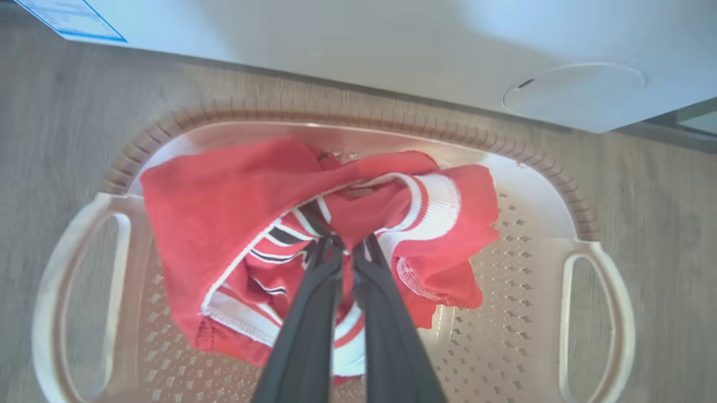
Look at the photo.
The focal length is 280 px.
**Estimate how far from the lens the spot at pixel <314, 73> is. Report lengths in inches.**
Depth: 10.7 in.

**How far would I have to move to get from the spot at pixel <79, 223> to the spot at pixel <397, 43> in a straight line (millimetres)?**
It comes to 233 mm.

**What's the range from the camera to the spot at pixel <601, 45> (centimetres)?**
The spot at pixel <601, 45> sits about 17.9 cm away.

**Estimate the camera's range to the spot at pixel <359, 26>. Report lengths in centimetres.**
Roughly 19.9 cm from the viewpoint.

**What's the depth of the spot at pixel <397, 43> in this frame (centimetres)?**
Approximately 21.2 cm.

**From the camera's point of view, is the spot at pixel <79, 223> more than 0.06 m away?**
yes

